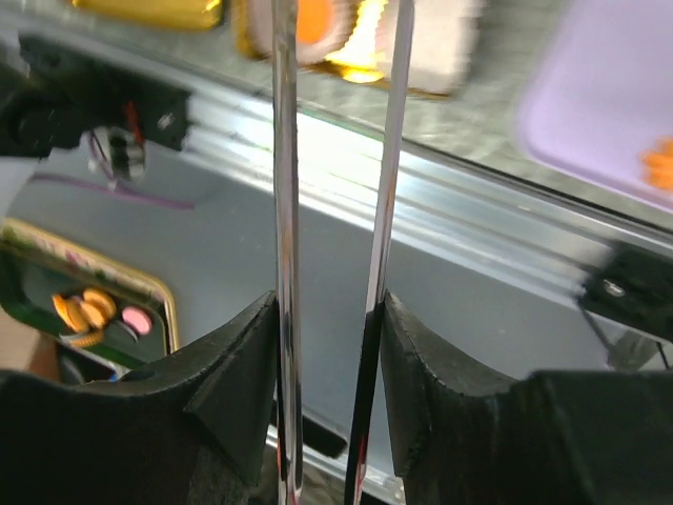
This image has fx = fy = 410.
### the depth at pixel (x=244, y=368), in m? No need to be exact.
approx. 0.10 m

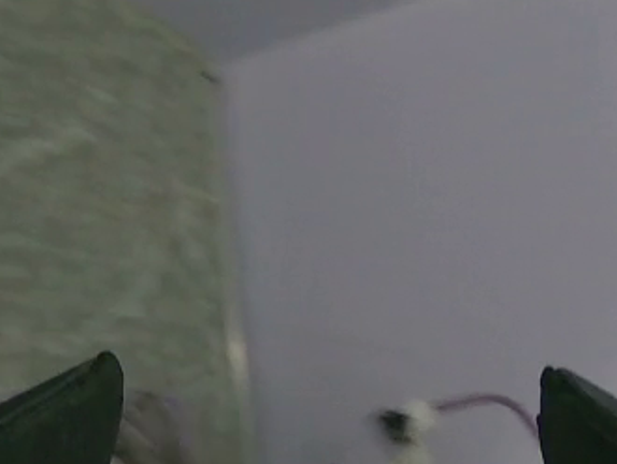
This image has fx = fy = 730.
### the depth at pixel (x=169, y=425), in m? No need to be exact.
approx. 0.80 m

